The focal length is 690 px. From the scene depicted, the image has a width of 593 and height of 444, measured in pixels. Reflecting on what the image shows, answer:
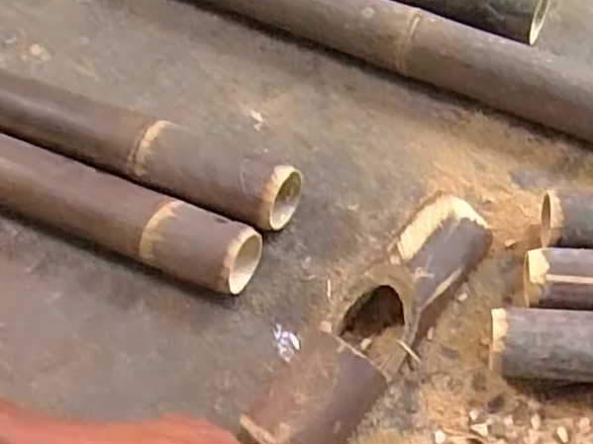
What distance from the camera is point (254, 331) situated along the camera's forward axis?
67.2 cm

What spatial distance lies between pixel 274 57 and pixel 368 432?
1.579 ft

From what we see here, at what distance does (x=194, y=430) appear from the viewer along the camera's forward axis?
447mm

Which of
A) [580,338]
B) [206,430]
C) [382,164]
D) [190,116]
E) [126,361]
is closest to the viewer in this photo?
[206,430]

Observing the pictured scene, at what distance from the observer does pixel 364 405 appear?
59.7cm

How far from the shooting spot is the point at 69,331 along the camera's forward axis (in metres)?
0.718

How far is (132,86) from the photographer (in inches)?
34.89

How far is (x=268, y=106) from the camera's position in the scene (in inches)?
32.38

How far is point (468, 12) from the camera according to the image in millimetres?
803

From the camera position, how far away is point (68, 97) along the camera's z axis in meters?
0.792

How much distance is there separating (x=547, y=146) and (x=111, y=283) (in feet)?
1.572

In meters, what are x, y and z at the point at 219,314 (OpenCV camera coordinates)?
(-0.069, 0.088, 0.686)

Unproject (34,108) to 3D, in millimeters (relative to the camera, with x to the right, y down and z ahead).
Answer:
(-272, -123, 780)

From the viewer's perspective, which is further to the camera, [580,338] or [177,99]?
[177,99]

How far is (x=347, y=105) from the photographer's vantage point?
805mm

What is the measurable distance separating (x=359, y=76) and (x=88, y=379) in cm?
43.7

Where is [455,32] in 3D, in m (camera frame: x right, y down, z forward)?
(0.175, -0.208, 0.723)

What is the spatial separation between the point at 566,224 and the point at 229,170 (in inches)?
12.97

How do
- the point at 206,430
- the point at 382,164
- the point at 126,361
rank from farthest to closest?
the point at 382,164 > the point at 126,361 > the point at 206,430

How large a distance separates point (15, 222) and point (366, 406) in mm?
422

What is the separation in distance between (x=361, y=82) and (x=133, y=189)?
11.47 inches

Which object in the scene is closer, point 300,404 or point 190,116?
point 300,404

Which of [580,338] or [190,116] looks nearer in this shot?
[580,338]
